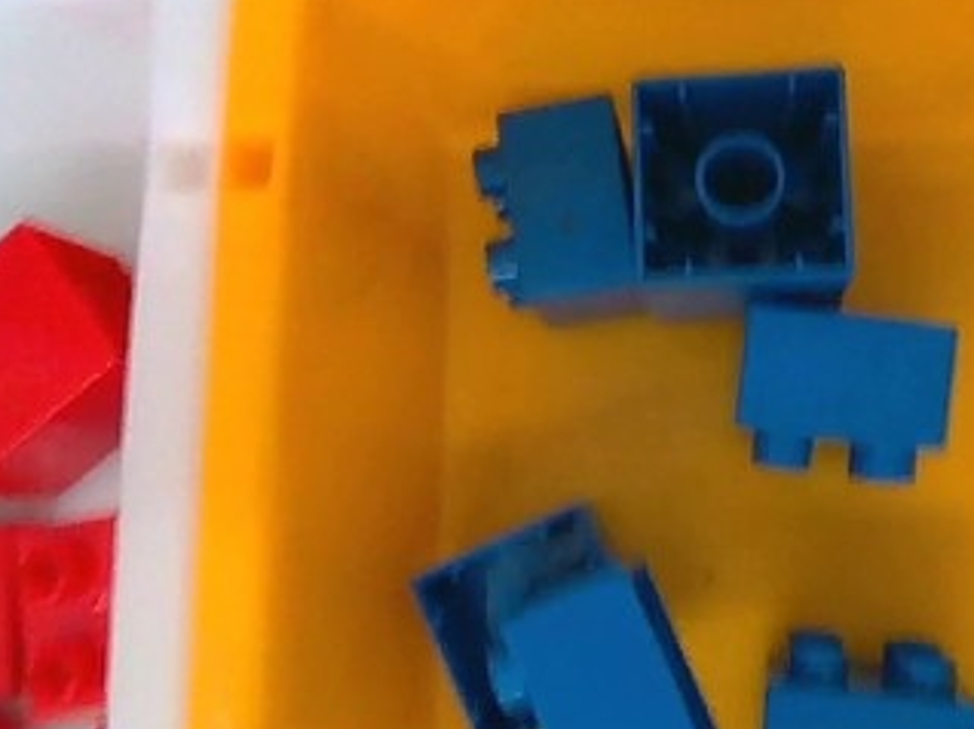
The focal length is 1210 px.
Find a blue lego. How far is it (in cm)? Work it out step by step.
Location: (828, 378)
Edges: (739, 383), (949, 406)
Size in the image = sqrt((949 - 739)**2 + (406 - 383)**2) = 211 px
Real size ~ 3.1 cm
Depth = focal length * real size / size in the image = 1210 * 3.1 / 211 = 17.8 cm
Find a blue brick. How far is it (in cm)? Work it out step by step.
Location: (555, 166)
Edges: (503, 220), (628, 204)
Size in the image = sqrt((628 - 503)**2 + (220 - 204)**2) = 126 px
Real size ~ 2.0 cm
Depth = focal length * real size / size in the image = 1210 * 2.0 / 126 = 19.2 cm
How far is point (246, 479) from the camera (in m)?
0.15
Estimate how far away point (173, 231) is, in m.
0.15
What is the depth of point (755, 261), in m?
0.18
